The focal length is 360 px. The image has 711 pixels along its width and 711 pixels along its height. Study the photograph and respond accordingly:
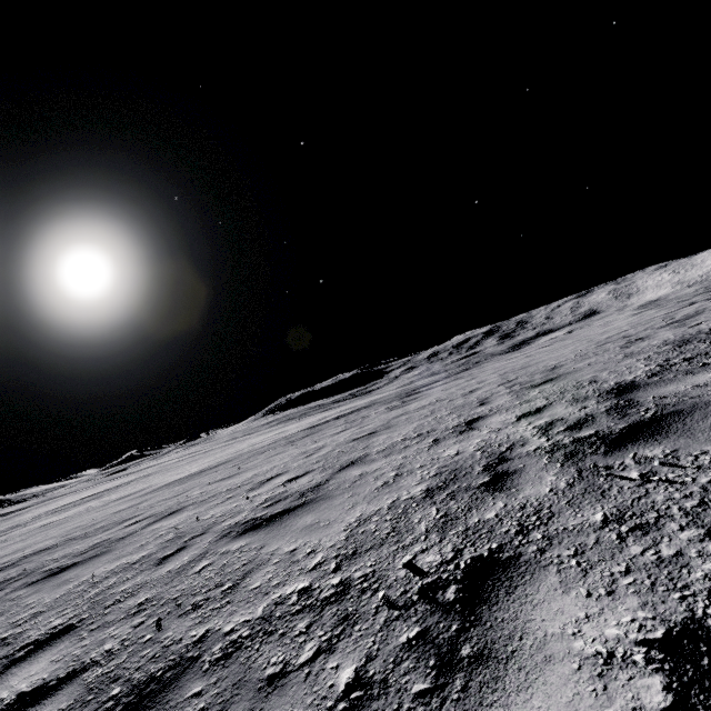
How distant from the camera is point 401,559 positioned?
261cm

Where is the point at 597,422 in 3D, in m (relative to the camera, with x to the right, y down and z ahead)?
(2.62, 0.73, 3.86)

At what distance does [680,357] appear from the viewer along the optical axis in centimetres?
541

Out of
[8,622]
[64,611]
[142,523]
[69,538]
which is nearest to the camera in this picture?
[64,611]

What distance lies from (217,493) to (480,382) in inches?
316

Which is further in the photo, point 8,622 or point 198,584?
point 8,622

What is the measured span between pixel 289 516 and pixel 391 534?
1844 mm

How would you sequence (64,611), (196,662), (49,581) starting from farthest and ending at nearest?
(49,581), (64,611), (196,662)

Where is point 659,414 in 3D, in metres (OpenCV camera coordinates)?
(2.96, 0.58, 3.47)

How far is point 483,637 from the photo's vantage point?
1712 millimetres

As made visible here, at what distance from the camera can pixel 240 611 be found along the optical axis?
269 centimetres

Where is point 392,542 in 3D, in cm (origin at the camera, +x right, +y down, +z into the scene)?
(30, 152, 289)

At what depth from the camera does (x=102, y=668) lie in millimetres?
2609

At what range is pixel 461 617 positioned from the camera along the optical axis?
1.88 m

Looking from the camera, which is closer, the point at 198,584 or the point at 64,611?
the point at 198,584

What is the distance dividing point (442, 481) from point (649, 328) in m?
10.1

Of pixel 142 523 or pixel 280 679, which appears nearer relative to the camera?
pixel 280 679

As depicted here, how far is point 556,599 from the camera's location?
1.78 meters

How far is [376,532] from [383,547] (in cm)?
30

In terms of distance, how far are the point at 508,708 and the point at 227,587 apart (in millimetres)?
2584

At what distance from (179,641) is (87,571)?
3.82 metres

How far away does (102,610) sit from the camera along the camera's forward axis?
3.62m

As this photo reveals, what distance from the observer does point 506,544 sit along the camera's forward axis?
2338 millimetres
